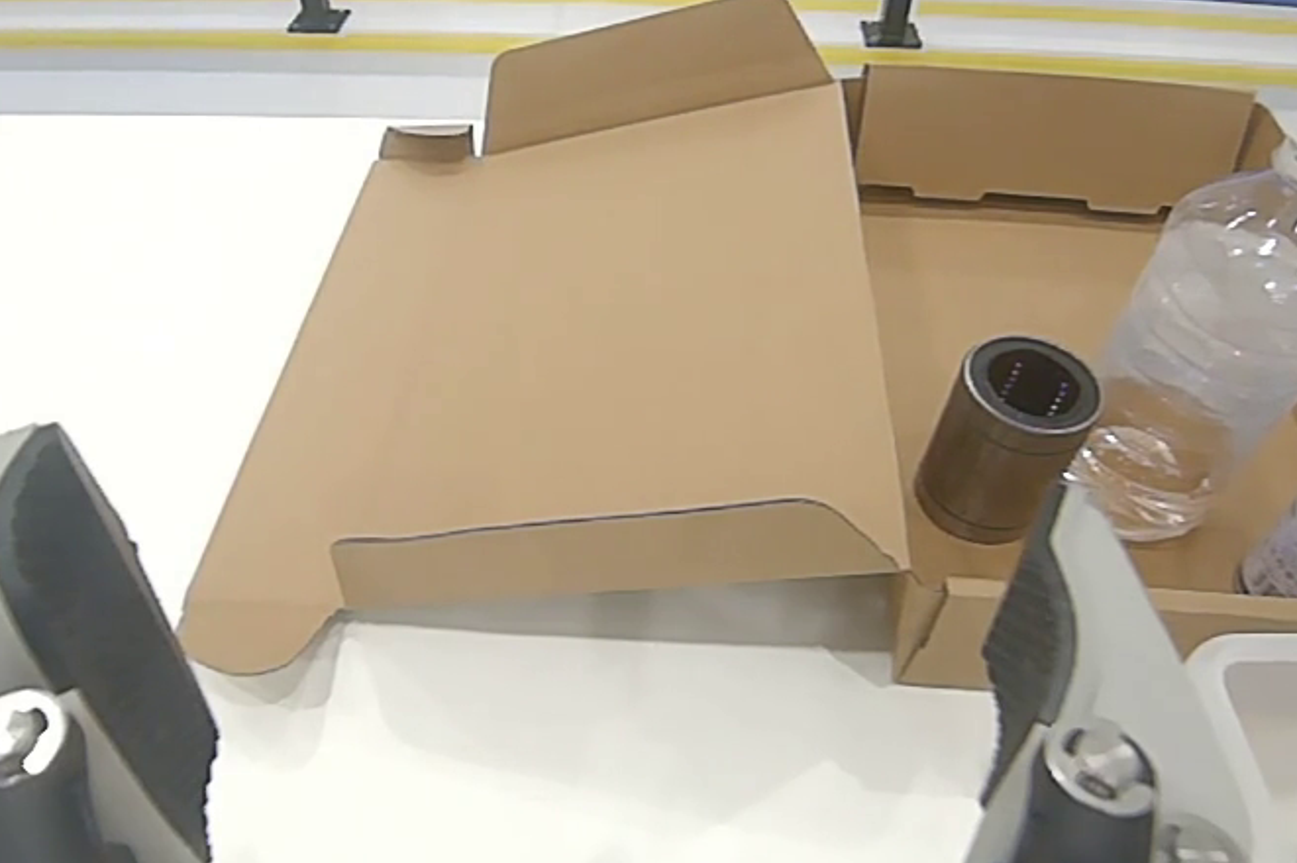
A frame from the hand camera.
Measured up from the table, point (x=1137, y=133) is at 4.8 centimeters.
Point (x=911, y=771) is 0.0 centimeters above the table.
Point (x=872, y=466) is 6.4 centimeters above the table.
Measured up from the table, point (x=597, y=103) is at 4.3 centimeters.
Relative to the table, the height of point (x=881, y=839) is 0.0 centimeters.
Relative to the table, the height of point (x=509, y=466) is 2.9 centimeters.
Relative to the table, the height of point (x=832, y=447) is 6.1 centimeters.
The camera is 32.4 centimeters above the table.
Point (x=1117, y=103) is 6.1 centimeters above the table.
